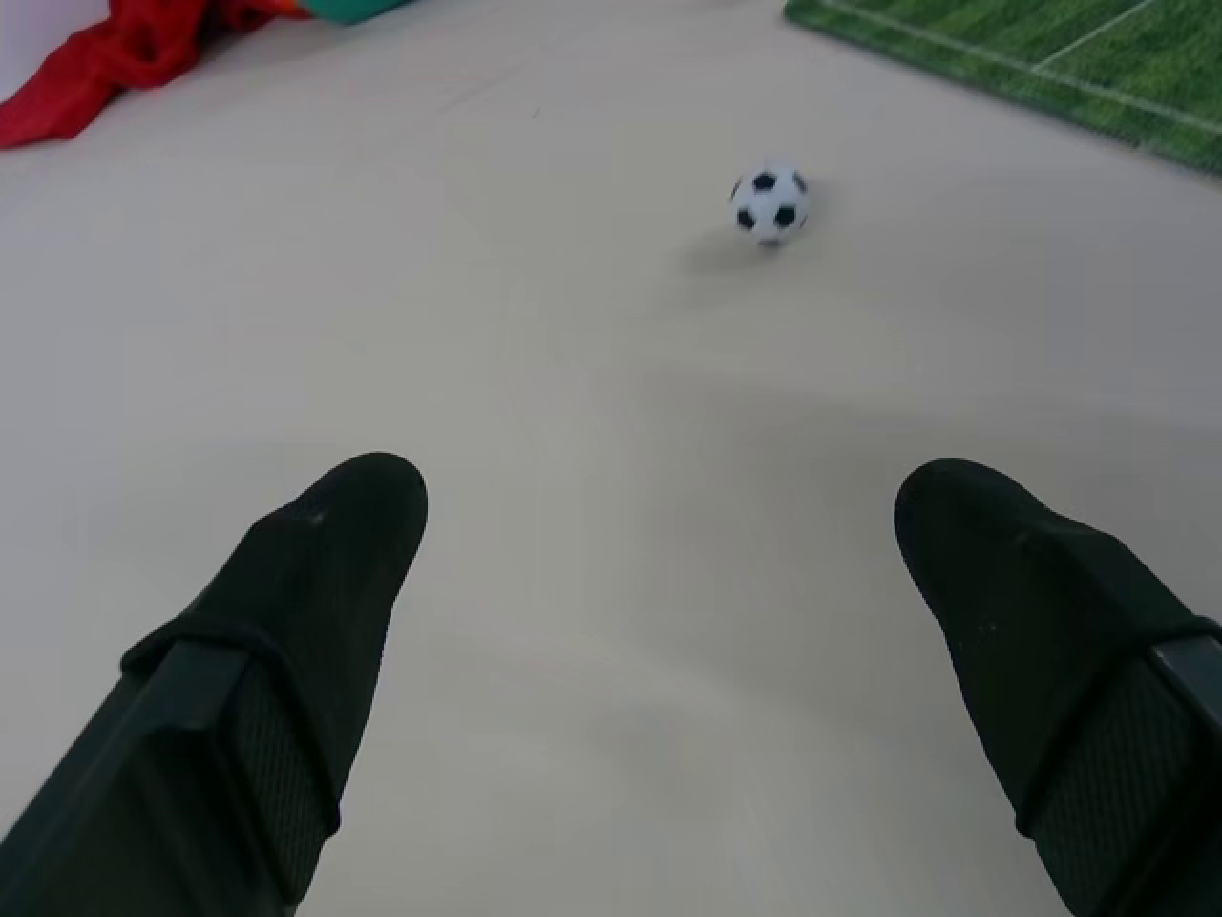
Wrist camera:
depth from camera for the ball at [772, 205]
Close to 23.1 centimeters.
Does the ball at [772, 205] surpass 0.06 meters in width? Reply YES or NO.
NO
